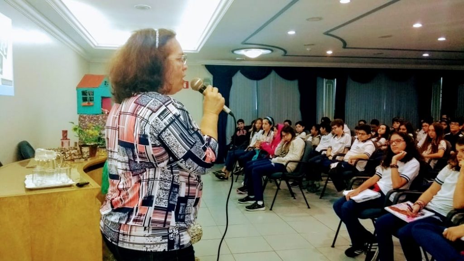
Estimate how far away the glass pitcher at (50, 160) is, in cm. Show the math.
Opposite edges: (34, 159), (63, 159)
Real size ≈ 18.6 cm
Size in pixels = 63 − 34 = 29 px
Focal length ≈ 340 px
Depth = focal length × real size ÷ size in pixels = 340 × 18.6 ÷ 29 = 218.1 cm
